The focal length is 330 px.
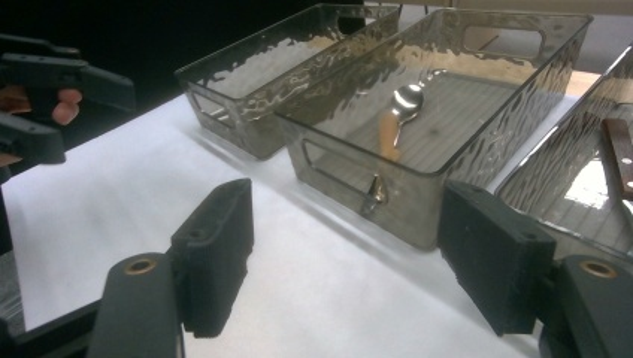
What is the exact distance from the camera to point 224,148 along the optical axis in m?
0.39

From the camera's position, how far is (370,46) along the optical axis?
0.40 meters

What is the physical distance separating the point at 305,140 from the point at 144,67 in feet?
1.35

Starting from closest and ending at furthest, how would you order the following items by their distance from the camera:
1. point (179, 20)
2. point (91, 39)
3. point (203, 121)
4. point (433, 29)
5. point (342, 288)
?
1. point (342, 288)
2. point (433, 29)
3. point (203, 121)
4. point (91, 39)
5. point (179, 20)

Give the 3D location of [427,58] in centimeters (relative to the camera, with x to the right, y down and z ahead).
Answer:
(14.0, -15.2, 40.7)

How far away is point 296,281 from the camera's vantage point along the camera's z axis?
0.776ft

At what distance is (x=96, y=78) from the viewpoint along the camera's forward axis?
241 mm

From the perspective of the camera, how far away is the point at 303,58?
0.53 metres

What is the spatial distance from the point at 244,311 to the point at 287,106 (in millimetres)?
167

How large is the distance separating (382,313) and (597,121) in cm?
24.5

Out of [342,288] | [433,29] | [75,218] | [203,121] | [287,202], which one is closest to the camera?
[342,288]

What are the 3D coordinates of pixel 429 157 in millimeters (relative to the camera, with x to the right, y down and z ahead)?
(106, -21, 304)

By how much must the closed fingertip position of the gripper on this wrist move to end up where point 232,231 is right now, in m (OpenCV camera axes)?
(-0.029, 0.006, -0.036)

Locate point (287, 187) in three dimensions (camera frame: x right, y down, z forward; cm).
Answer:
(-2.8, 0.8, 31.6)

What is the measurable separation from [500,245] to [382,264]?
171mm

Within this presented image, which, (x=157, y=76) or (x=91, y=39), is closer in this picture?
(x=91, y=39)

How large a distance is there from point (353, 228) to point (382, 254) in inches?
1.33

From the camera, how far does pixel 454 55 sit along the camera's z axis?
401mm

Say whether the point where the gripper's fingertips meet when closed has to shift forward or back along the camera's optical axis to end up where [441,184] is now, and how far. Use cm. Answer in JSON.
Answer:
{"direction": "forward", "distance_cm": 7.9}

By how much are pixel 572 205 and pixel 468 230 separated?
8.43 inches

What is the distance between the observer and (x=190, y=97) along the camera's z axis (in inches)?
15.82

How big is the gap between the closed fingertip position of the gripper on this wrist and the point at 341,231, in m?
0.15

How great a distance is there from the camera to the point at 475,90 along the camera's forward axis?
0.37 metres

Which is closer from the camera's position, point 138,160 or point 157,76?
point 138,160

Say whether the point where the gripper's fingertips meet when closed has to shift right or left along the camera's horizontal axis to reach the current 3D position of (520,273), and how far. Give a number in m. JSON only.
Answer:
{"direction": "right", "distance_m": 0.032}

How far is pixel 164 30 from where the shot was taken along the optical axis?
0.52m

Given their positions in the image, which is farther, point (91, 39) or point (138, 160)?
point (91, 39)
